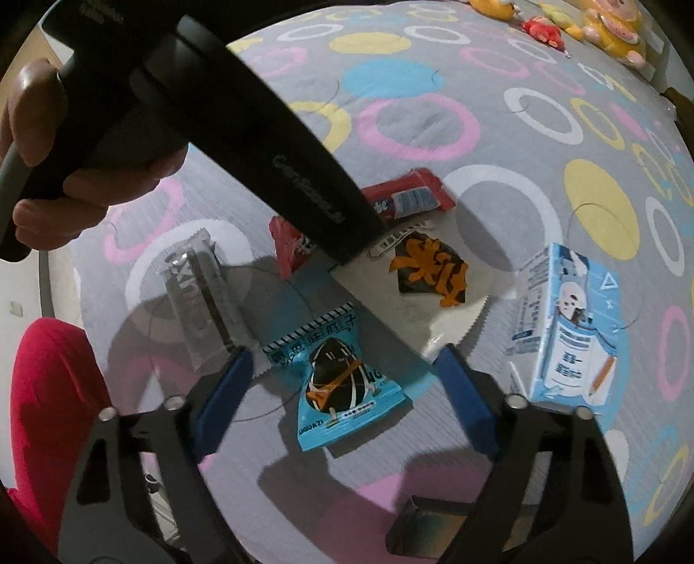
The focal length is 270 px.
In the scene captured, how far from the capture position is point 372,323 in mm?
145

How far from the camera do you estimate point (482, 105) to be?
20.1 cm

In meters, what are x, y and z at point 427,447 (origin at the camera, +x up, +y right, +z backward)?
(-0.090, 0.043, -0.118)

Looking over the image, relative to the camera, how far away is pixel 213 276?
15.0 cm

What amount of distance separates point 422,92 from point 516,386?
0.859 feet

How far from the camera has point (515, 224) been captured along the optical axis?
0.157 m

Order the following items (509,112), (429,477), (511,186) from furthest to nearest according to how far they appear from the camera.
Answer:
(509,112), (511,186), (429,477)

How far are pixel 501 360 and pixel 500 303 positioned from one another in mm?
34

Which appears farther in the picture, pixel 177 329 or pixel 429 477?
pixel 177 329

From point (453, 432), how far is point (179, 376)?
16.9 centimetres

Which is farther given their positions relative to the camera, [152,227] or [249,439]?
[152,227]

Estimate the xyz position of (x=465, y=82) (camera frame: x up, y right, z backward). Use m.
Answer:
(0.218, 0.131, -0.216)

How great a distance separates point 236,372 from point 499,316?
5.54 inches

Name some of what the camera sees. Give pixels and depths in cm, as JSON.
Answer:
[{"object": "milk carton", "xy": [564, 329], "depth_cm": 9.4}, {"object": "blue snack packet", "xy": [347, 386], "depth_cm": 11.0}]

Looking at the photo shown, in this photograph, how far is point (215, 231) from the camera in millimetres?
176

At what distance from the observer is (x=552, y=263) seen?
106mm

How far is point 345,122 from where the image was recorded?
0.666 feet

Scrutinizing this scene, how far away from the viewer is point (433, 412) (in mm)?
125
